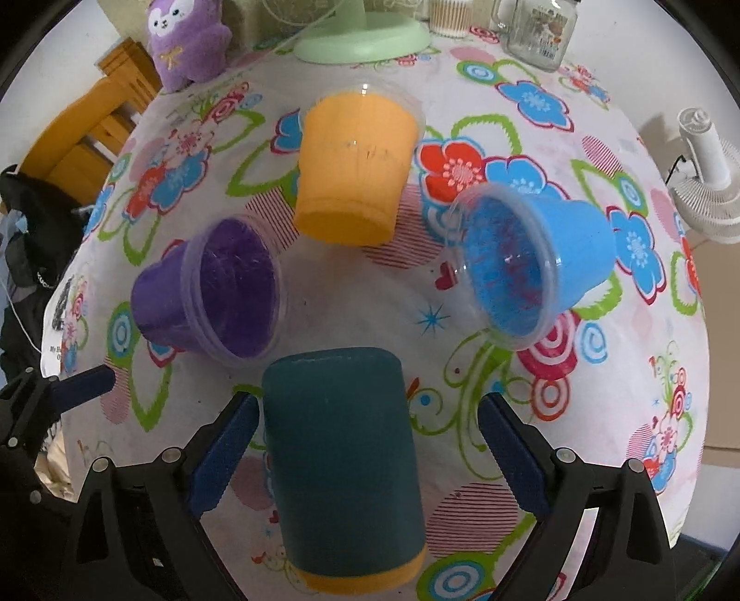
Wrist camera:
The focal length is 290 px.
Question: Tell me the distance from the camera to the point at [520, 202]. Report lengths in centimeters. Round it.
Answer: 9 centimeters

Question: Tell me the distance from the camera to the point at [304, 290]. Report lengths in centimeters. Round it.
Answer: 17 centimeters

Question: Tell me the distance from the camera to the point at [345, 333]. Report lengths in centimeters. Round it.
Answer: 16 centimeters

